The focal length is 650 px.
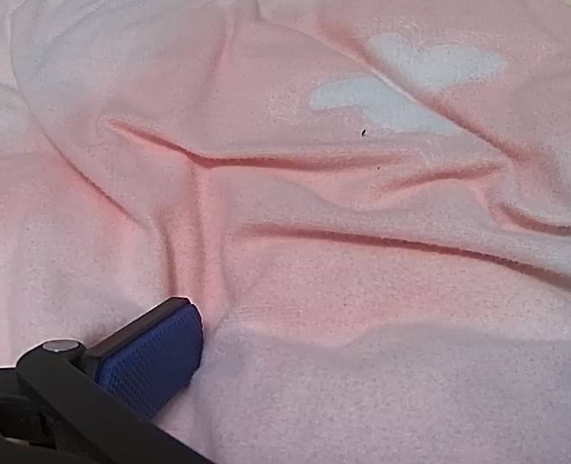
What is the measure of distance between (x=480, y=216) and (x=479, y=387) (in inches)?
2.02

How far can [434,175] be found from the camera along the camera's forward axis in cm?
17.9

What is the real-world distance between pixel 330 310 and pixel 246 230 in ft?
0.12

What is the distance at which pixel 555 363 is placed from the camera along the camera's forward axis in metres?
0.13

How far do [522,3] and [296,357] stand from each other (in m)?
0.20

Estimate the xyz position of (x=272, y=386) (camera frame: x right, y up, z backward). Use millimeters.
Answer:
(-4, -33, -140)

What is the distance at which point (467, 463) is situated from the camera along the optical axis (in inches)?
4.68

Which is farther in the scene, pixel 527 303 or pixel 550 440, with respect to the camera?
pixel 527 303

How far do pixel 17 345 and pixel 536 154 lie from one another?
0.491 feet

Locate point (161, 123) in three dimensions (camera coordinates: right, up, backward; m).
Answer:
(-0.041, 0.034, -0.208)

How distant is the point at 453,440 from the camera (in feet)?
0.41

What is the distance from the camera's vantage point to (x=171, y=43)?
0.814 ft

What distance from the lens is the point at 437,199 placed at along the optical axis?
0.17 meters

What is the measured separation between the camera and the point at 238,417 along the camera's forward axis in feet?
0.45

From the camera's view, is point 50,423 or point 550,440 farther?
point 550,440

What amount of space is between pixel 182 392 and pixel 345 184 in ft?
0.25

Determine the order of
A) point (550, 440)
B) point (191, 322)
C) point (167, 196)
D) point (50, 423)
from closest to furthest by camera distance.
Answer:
point (50, 423) < point (550, 440) < point (191, 322) < point (167, 196)

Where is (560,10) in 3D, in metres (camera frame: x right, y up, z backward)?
(0.117, 0.095, -0.252)

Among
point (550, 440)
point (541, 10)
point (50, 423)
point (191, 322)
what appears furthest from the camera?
point (541, 10)

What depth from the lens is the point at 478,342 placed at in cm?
14.0

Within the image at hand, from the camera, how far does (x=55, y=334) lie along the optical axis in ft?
0.49

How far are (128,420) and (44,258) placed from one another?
9.7 cm

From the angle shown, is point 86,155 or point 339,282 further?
point 86,155
